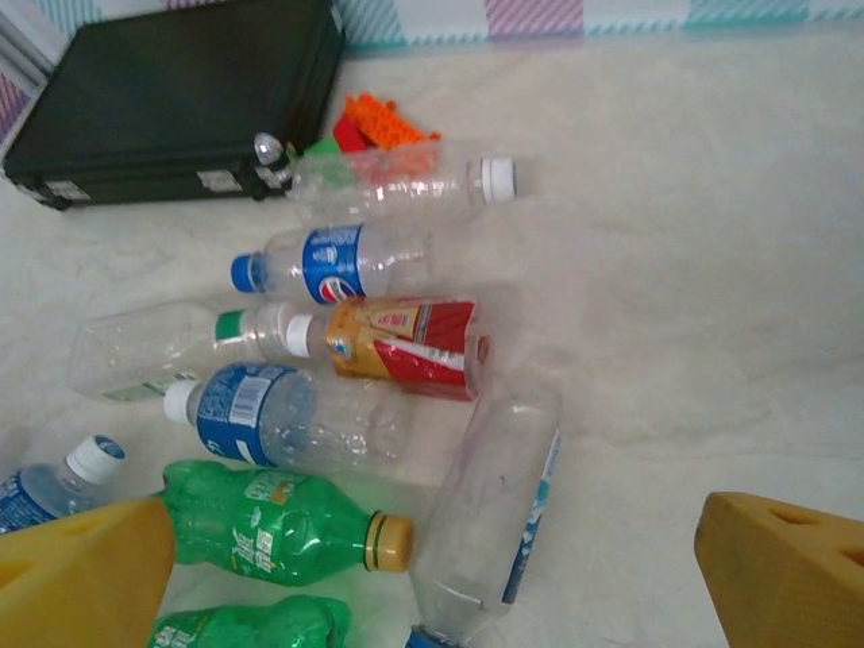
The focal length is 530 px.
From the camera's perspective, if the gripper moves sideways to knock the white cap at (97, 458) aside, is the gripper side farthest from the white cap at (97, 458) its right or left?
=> Right
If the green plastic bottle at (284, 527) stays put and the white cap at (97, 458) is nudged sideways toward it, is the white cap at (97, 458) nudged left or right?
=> Right
